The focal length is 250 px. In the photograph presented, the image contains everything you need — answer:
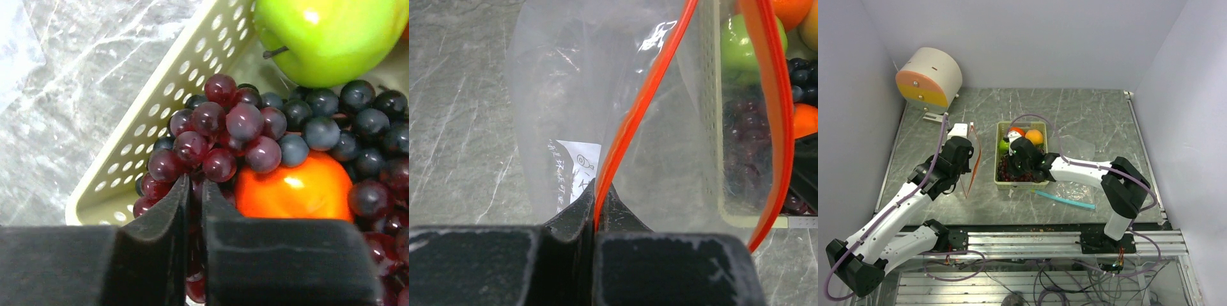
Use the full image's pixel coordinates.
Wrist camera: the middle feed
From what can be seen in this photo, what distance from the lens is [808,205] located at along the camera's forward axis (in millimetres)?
216

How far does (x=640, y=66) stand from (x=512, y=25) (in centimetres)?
19.1

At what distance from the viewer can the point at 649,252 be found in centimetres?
3.3

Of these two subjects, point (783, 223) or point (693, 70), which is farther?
point (693, 70)

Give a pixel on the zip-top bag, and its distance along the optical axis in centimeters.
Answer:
(561, 96), 33.8 centimeters

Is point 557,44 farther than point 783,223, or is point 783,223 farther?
point 557,44

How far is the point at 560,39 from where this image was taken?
0.344 metres

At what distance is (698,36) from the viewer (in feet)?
1.038

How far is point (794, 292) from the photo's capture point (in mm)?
311

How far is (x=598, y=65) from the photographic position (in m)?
0.340

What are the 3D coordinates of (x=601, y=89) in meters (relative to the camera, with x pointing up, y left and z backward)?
(0.088, 0.015, -0.336)

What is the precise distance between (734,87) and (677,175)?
0.411 feet

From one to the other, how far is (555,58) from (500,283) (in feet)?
1.152

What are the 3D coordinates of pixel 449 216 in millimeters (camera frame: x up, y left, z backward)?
(-84, 221, -336)

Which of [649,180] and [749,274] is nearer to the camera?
[749,274]

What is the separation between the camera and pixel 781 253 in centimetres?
31.4

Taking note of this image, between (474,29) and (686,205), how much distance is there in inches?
14.95

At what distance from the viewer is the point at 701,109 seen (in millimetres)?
318
